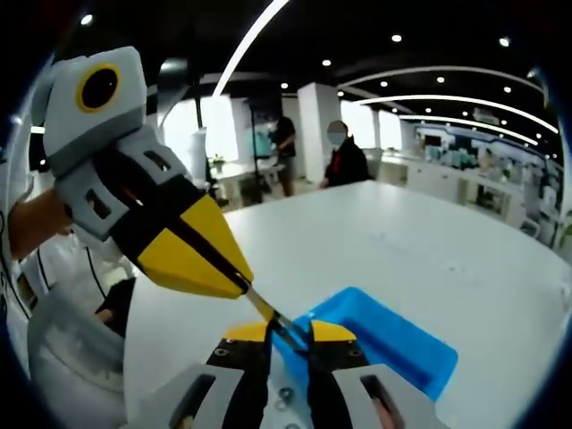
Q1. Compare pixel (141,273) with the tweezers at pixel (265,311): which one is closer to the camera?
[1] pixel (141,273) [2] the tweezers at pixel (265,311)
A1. [2]

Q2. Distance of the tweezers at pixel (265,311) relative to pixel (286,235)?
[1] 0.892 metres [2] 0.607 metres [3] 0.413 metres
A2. [3]

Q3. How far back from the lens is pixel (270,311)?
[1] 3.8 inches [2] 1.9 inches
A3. [1]

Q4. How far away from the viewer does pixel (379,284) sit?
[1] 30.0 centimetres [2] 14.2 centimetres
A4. [1]

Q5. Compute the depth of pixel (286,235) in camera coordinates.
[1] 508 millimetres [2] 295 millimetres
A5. [1]

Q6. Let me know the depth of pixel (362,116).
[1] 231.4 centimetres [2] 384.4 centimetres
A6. [2]

